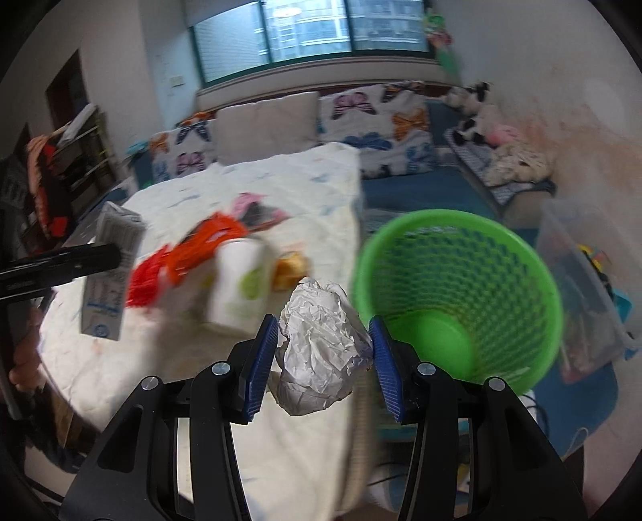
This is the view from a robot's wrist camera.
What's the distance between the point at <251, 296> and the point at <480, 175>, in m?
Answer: 1.043 meters
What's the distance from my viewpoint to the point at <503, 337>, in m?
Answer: 0.297 meters
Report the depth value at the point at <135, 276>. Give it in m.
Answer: 0.266 meters
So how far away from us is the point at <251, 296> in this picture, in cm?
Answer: 21.3 centimeters
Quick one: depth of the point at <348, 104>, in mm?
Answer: 1013 millimeters
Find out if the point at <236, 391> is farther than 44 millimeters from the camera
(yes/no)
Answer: Yes
